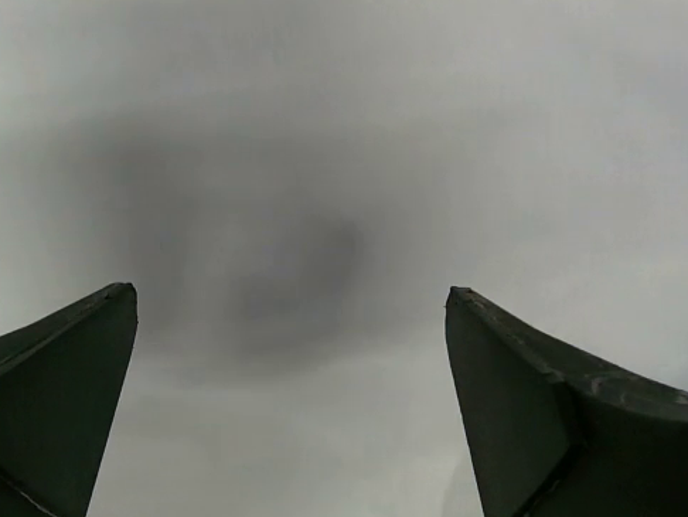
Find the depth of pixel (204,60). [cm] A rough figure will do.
16 centimeters.
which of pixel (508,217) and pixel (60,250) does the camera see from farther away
Pixel (508,217).
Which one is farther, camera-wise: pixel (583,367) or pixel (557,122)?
Pixel (557,122).
